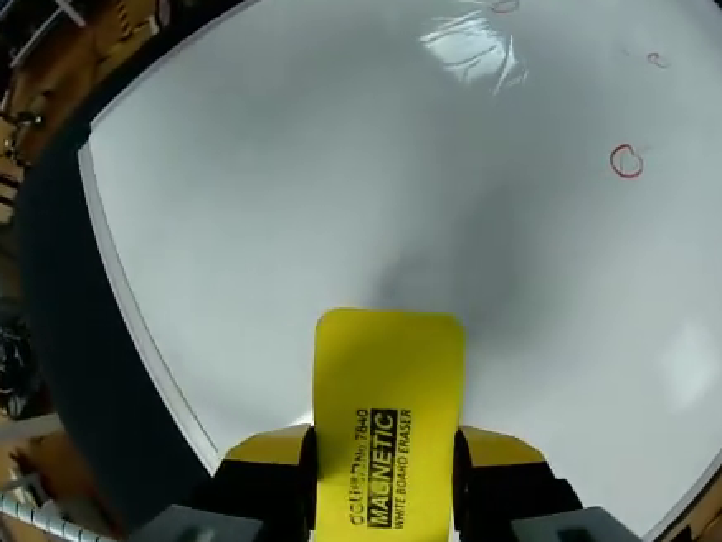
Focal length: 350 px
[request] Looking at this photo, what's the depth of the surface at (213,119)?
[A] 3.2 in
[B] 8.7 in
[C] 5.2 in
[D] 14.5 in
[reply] [B]
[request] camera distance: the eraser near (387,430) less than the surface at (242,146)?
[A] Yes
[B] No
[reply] [A]
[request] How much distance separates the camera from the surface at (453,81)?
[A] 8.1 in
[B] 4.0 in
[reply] [A]
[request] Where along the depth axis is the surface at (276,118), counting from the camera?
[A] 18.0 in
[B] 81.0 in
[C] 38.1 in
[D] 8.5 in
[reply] [D]
